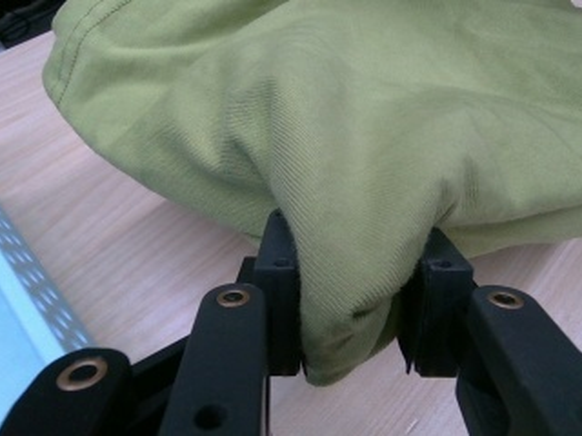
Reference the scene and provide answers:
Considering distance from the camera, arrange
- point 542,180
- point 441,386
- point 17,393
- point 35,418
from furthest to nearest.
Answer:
point 17,393 > point 441,386 > point 542,180 > point 35,418

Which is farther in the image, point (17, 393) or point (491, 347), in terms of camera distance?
point (17, 393)

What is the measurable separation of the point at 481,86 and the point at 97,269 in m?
0.21

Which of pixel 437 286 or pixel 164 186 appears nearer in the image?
pixel 437 286

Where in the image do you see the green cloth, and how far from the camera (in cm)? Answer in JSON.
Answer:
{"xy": [382, 137], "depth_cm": 9.4}

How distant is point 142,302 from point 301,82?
0.15m

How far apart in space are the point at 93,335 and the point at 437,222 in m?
0.18

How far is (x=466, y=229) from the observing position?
11.2cm

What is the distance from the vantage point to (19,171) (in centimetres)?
27.5

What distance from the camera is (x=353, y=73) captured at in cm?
11.7

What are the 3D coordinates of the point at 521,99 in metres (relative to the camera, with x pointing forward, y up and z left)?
(0.142, 0.045, -0.086)

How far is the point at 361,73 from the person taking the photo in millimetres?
120

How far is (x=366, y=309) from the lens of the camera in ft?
0.25

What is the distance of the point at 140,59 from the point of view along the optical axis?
170 millimetres

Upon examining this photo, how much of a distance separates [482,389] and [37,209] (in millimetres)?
267

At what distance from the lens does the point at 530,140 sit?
10.3cm

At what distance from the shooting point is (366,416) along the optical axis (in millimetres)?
160

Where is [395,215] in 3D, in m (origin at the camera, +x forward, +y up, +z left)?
(0.080, 0.001, -0.021)
